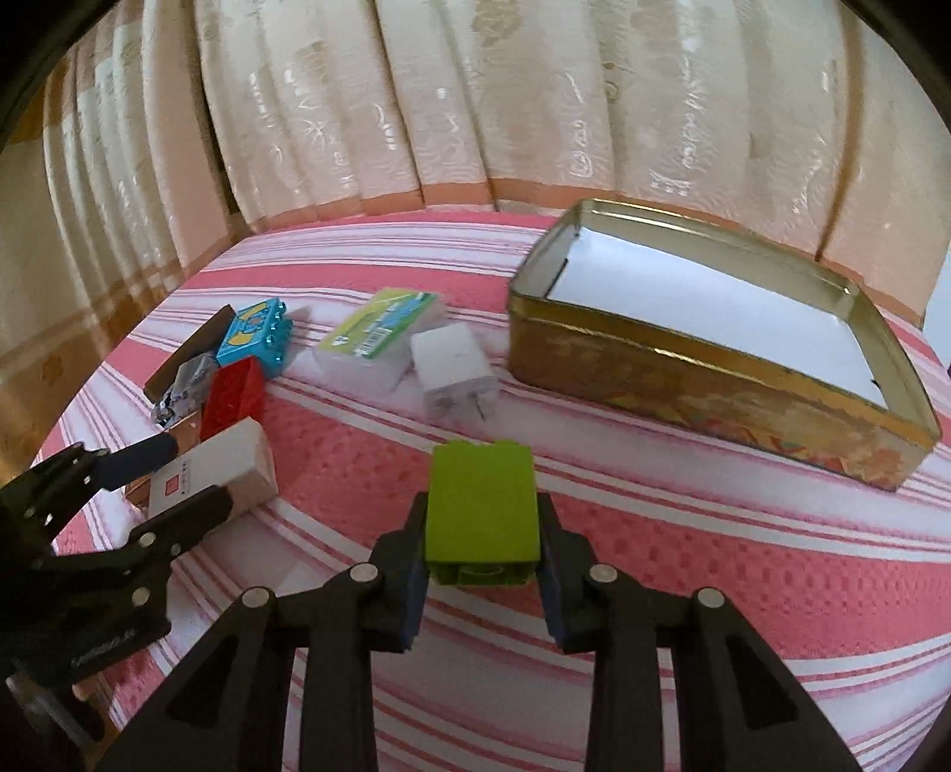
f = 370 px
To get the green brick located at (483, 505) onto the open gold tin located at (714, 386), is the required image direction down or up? Up.
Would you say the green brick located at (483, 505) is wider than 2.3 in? No.
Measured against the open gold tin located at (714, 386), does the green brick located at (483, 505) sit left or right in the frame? Left.
